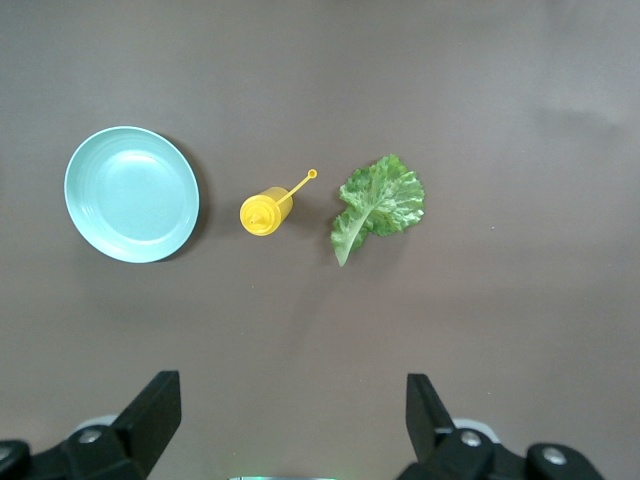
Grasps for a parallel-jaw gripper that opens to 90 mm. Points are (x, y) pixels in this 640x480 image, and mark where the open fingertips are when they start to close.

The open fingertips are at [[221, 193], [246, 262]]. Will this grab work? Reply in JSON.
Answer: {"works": false, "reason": "misses"}

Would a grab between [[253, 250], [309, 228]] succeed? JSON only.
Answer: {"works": false, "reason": "misses"}

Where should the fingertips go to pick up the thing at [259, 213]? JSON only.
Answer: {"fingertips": [[266, 184], [280, 237]]}

